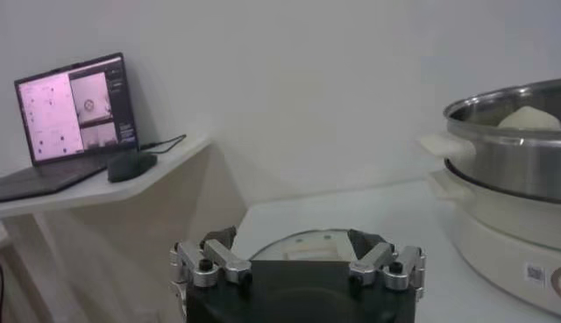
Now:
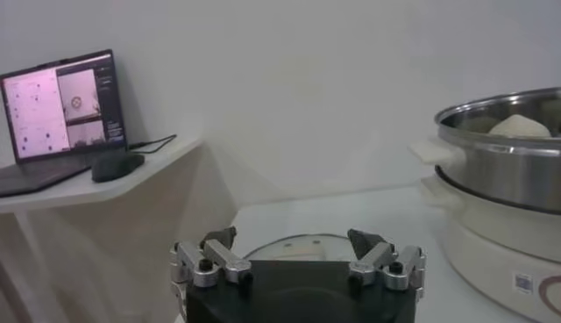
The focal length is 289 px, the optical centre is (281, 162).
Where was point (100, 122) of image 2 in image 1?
[112, 124]
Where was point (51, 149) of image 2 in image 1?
[65, 151]
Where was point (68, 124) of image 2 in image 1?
[82, 126]
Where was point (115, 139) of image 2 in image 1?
[127, 140]
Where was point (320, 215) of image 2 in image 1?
[330, 211]
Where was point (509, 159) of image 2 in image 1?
[519, 151]
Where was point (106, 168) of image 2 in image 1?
[121, 169]
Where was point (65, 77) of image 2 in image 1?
[77, 81]
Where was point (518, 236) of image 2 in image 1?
[529, 227]
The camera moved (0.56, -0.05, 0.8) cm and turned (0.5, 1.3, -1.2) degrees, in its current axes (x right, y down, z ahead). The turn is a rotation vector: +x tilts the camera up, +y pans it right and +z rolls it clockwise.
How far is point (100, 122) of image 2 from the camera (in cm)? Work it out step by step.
Match in image 1: (112, 124)
Lens distortion: small
Corrected for the turn = (112, 124) rotated by (-0.5, -1.3, 1.2) degrees = (104, 122)
Parallax in x = 104 - 100 = 4 px, too small to triangulate
Depth by eye: about 72.9 cm
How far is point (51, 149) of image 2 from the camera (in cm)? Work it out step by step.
Match in image 1: (65, 151)
Lens distortion: small
Corrected for the turn = (65, 151) rotated by (-0.5, -1.3, 1.2) degrees = (55, 149)
Parallax in x = 55 - 51 = 4 px, too small to triangulate
Depth by eye: about 76.5 cm
